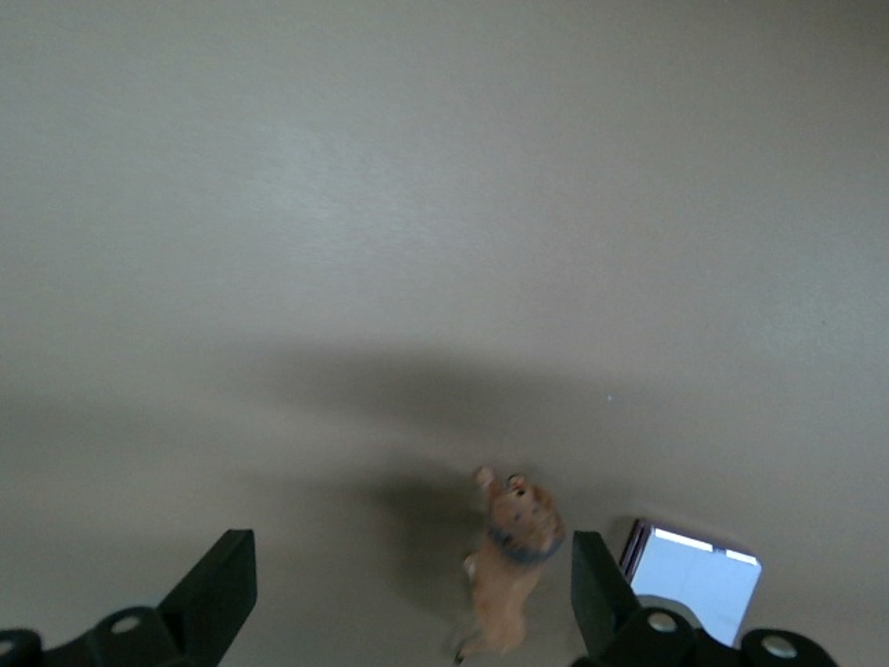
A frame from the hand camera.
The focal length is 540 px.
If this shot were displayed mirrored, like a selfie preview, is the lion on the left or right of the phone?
right

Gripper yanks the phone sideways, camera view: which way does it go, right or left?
left

